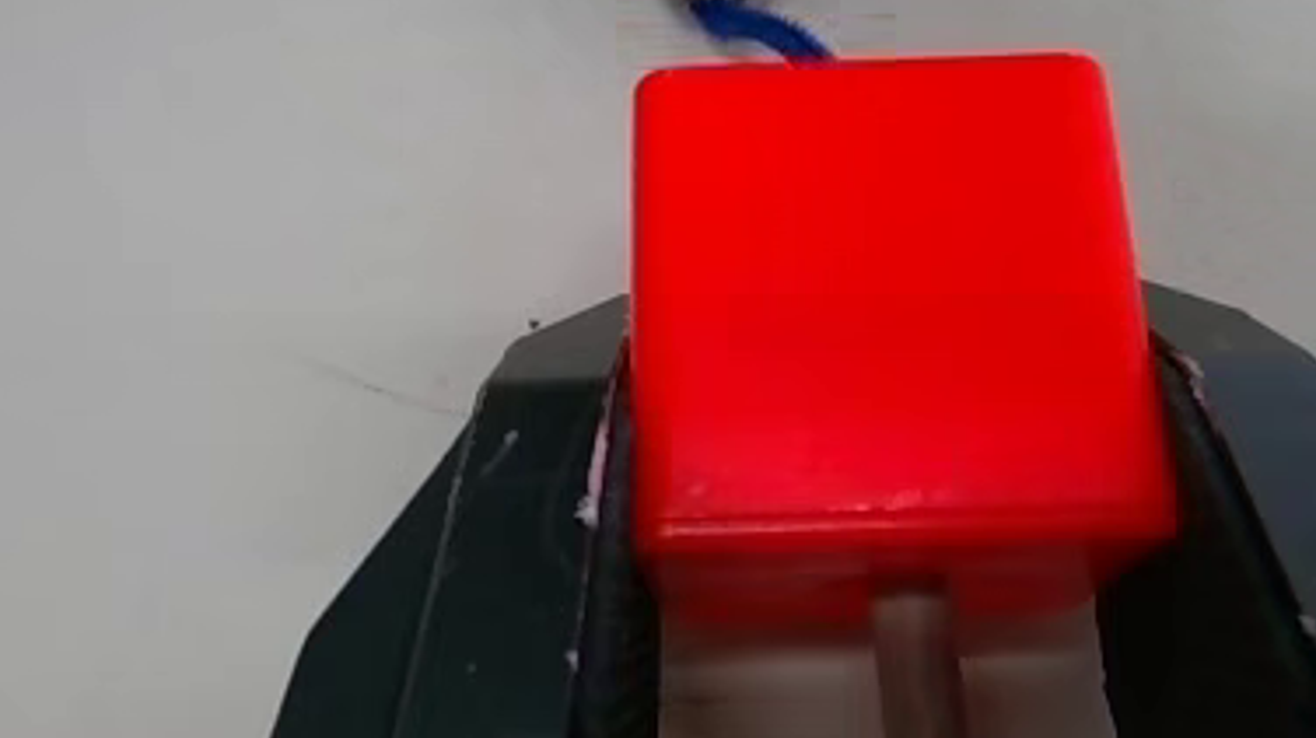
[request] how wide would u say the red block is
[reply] 0.028 metres
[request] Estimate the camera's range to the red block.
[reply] 0.075 metres
